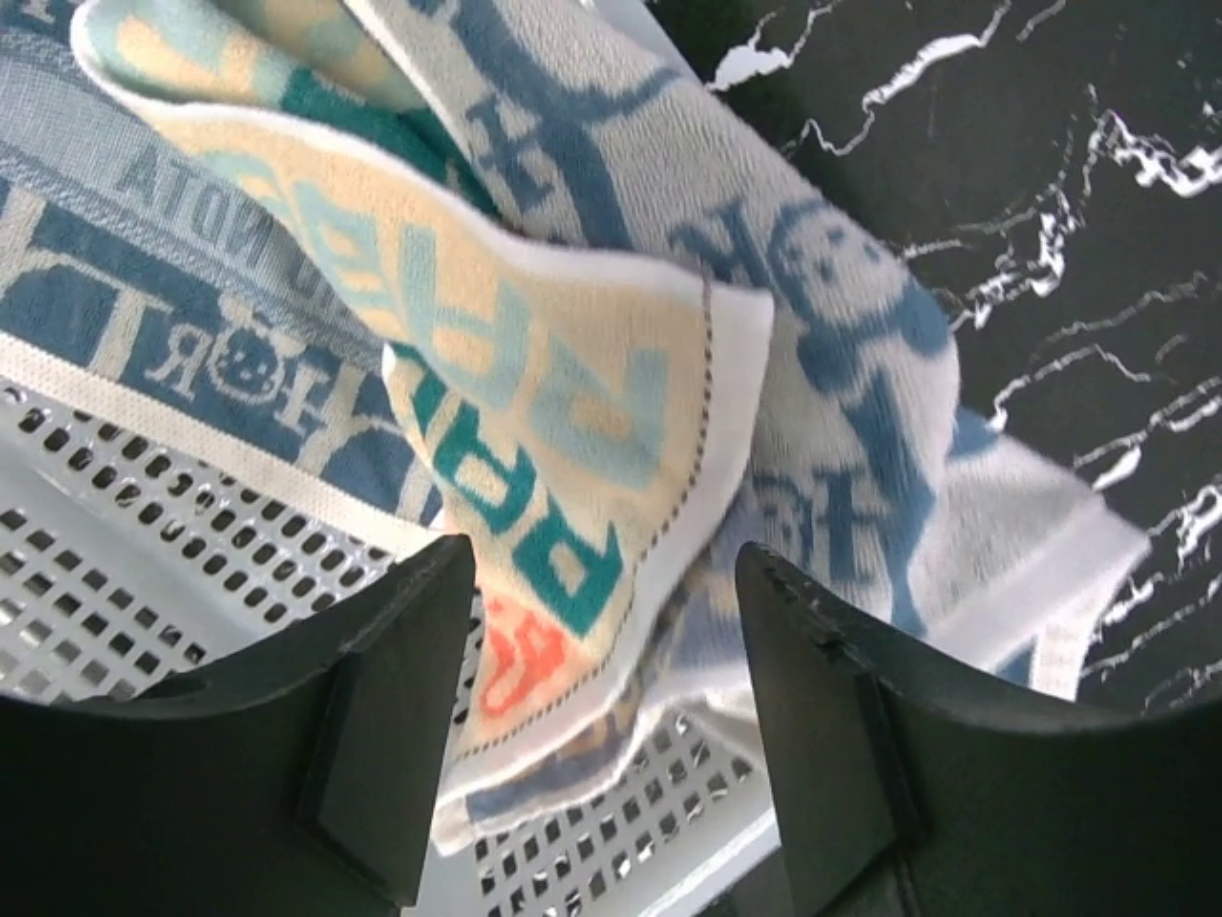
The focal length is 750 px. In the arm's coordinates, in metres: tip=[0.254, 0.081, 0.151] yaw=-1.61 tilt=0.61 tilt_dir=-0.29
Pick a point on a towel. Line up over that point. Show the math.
Towel: pixel (884, 488)
Spot straight below the gripper: (577, 495)
Error right in the picture ~ 0.057 m
Error up in the picture ~ 0.014 m
Picture right, in the arm's axes = (cos(yaw), sin(yaw)) = (cos(-1.61), sin(-1.61)) = (-0.039, -0.999)
Picture up, in the arm's axes = (-sin(yaw), cos(yaw)) = (0.999, -0.039)
Move = error right * picture right + error up * picture up = 0.057 * (-0.039, -0.999) + 0.014 * (0.999, -0.039) = (0.012, -0.057) m
Target = tip + move = (0.254, 0.081) + (0.012, -0.057) = (0.266, 0.024) m
Distance to move = sqrt(0.012**2 + (-0.057)**2) = 0.058 m
Lined up before the move (within 0.02 m)? 0.058 >= 0.02, so no
